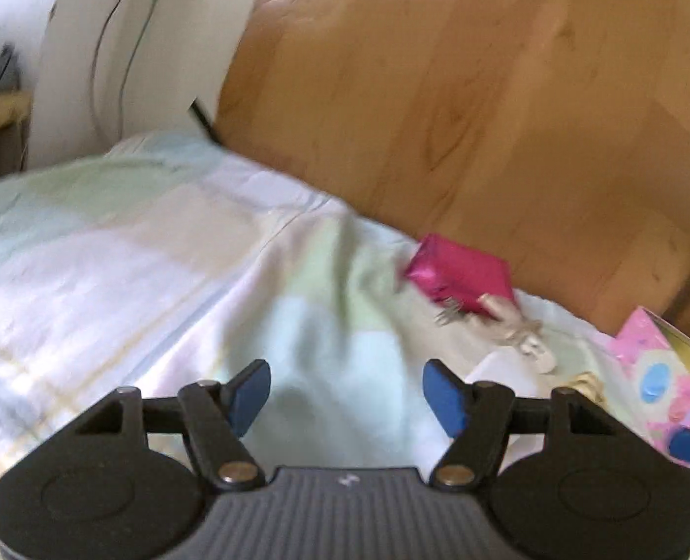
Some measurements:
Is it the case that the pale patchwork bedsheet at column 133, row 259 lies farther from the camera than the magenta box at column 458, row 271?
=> no
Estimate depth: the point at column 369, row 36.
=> 33.7 cm
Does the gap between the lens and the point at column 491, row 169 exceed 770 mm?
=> no
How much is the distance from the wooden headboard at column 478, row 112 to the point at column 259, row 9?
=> 28.2 cm
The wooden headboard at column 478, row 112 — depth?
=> 35.0 cm
